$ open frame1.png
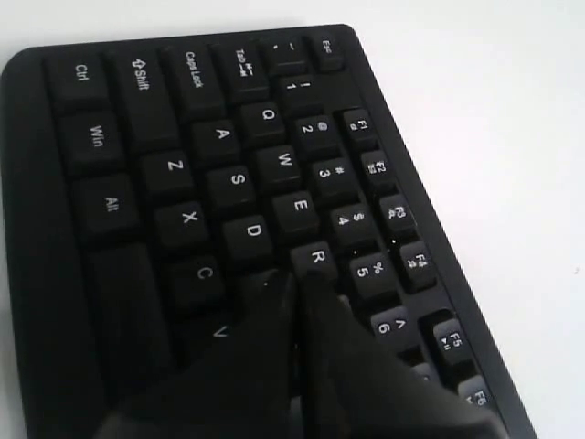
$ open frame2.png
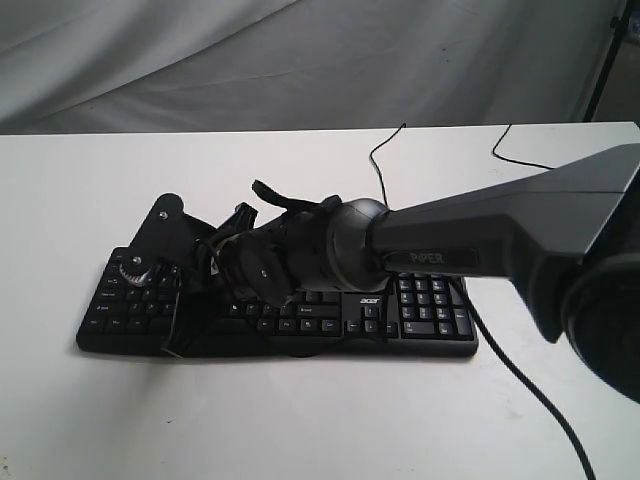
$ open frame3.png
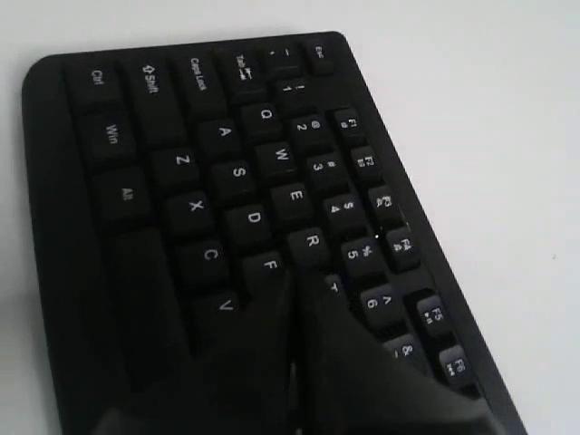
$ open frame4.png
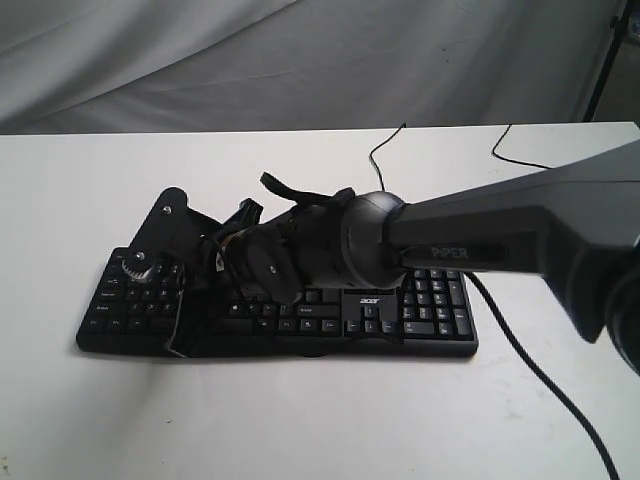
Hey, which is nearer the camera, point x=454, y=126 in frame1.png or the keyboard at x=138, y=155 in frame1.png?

The keyboard at x=138, y=155 in frame1.png

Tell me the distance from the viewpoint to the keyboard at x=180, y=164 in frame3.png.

16.4cm

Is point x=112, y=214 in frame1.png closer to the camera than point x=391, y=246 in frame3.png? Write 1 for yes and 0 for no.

1

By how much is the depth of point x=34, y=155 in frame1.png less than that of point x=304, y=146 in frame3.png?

3.9cm

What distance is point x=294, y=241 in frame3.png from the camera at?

16.4cm

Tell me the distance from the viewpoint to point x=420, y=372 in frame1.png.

14.5cm

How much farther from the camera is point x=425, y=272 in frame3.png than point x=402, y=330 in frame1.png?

2.8cm

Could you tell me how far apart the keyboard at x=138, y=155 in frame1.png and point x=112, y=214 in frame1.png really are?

2.2cm

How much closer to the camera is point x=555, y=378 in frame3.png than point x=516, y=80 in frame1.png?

4.9cm

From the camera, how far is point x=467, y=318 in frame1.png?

16.1cm

